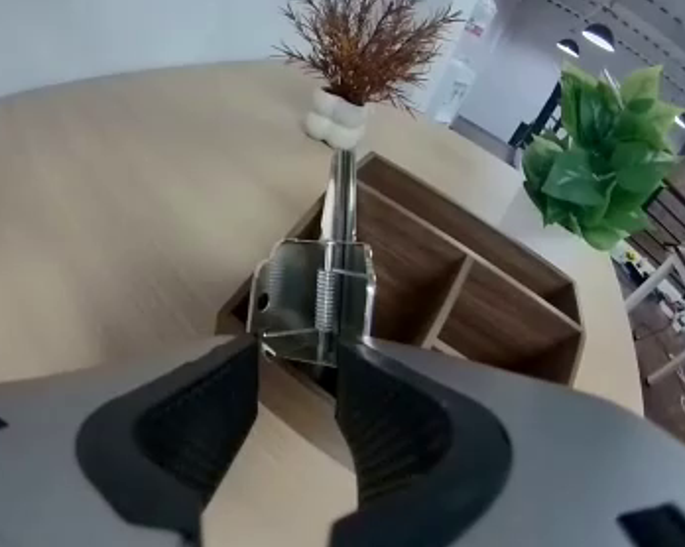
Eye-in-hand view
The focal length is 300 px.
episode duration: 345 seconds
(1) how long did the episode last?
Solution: the episode lasted 345 seconds.
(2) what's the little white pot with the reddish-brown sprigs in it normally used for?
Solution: holding plants or decorative stems
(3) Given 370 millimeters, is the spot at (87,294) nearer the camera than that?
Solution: Yes
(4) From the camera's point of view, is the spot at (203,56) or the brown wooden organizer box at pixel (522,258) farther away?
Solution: The spot at (203,56)
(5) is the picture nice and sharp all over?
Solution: no, it's a bit soft overall, and the gripper fingers up close look blurry.
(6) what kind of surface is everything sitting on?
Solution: it's all on a light wood-toned tabletop with a curved edge.
